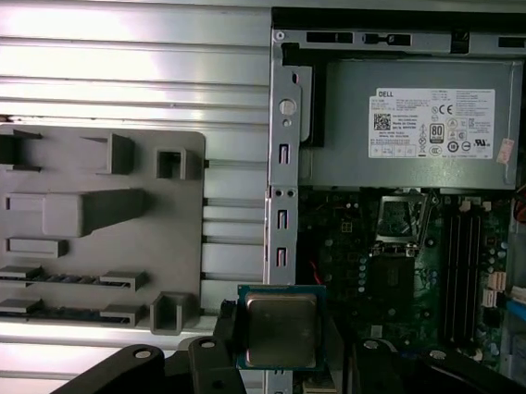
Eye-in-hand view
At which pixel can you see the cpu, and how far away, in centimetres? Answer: (280, 328), 15 cm
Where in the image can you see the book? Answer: Not visible
